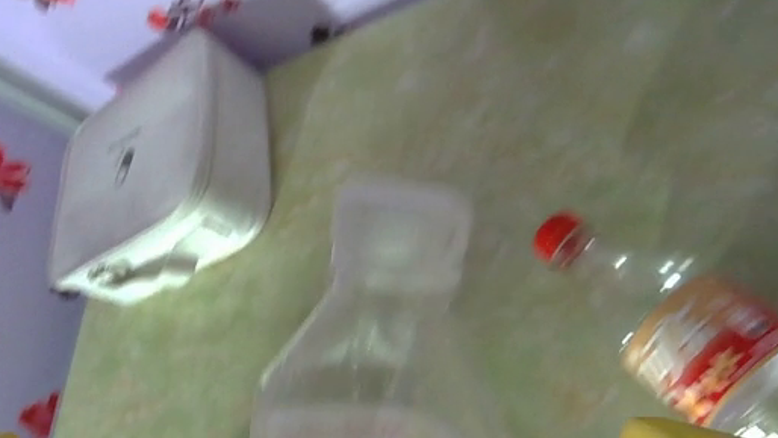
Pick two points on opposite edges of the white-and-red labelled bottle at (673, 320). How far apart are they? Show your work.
Real size ~ 5.9 cm
Opposite edges: (637, 378), (705, 272)
Size in pixels = sqrt((705 - 637)**2 + (378 - 272)**2) = 126 px
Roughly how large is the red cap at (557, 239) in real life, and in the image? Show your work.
Real size ~ 3.0 cm
Opposite edges: (553, 263), (563, 213)
Size in pixels = sqrt((563 - 553)**2 + (263 - 213)**2) = 51 px
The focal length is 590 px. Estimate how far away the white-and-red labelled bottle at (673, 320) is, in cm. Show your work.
Depth = focal length * real size / size in pixels = 590 * 5.9 / 126 = 27.6 cm
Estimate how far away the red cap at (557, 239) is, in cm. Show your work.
Depth = focal length * real size / size in pixels = 590 * 3.0 / 51 = 34.7 cm
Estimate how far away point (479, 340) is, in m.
0.389
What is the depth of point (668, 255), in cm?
33.3
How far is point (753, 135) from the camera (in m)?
0.326
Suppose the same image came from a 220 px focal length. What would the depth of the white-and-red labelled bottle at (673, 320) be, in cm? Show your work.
Depth = focal length * real size / size in pixels = 220 * 5.9 / 126 = 10.3 cm
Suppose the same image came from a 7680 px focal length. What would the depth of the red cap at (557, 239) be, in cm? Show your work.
Depth = focal length * real size / size in pixels = 7680 * 3.0 / 51 = 451.8 cm
